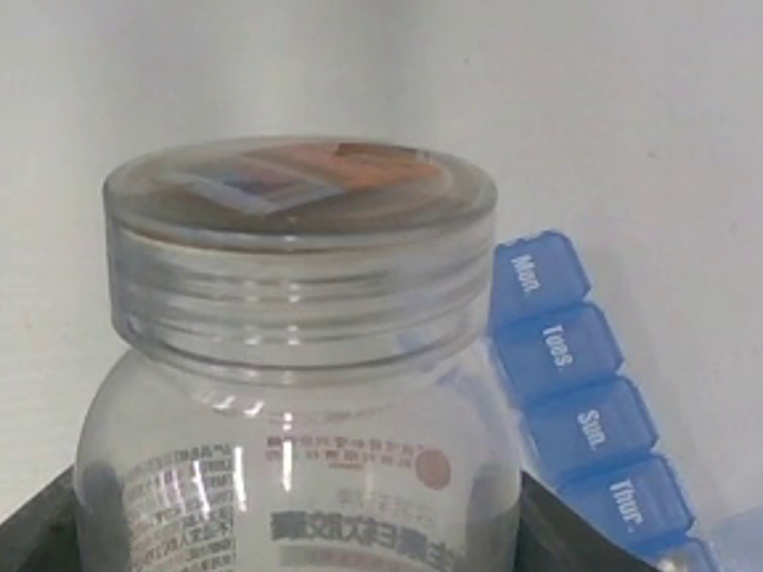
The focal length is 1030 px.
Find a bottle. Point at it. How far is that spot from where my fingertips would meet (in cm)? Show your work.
Where the fingertips would meet: at (301, 484), depth ≈ 14.9 cm
Bottle: at (298, 454), depth ≈ 9.6 cm
Ahead = object depth - fingertip depth = 9.6 - 14.9 = -5.3 cm
Right of the fingertips ≈ 0.0 cm
Down from the fingertips ≈ -0.9 cm
Distance = √(ahead² + right² + down²) = √((-5.3)² + 0.0² + (-0.9)²) = 5.4 cm
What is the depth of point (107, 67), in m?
0.42
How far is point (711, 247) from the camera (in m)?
0.38
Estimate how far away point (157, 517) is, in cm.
10.1
